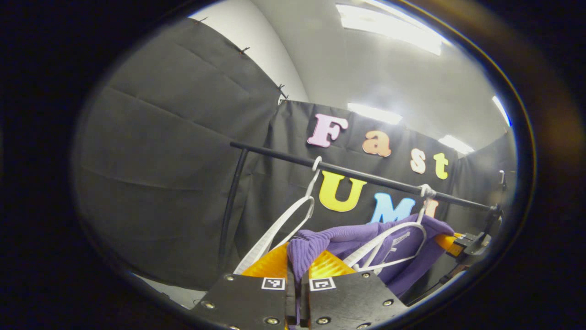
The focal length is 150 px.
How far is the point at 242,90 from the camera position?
0.899m

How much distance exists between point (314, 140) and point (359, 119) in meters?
0.484

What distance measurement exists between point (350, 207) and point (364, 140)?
62.1 centimetres

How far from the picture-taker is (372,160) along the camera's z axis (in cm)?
103.4

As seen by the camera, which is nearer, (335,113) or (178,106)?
(178,106)

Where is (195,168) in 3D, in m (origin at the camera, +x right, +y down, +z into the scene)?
(-0.535, 0.004, 0.678)

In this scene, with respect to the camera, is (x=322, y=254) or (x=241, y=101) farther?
(x=241, y=101)

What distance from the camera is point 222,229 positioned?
380 millimetres

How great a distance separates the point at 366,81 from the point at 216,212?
9.428 feet

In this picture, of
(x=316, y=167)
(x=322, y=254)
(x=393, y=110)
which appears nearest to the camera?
(x=322, y=254)

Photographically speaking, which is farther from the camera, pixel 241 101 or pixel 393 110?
pixel 393 110

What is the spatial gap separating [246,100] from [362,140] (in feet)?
3.253

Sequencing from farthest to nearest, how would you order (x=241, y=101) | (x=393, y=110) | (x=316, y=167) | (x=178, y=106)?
(x=393, y=110) → (x=241, y=101) → (x=178, y=106) → (x=316, y=167)

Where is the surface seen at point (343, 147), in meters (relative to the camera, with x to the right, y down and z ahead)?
(0.406, -0.185, 1.109)

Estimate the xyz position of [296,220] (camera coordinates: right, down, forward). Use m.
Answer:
(0.029, 0.428, 0.981)

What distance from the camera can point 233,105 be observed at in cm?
85.9

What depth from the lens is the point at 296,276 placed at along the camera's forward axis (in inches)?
2.94

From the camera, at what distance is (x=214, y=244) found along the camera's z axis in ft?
2.637

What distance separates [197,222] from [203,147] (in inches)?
20.25

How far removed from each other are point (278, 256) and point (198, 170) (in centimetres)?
78.8

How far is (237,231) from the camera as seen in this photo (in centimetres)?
95.7

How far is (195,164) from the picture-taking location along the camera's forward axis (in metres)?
0.676

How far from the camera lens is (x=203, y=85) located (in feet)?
1.965
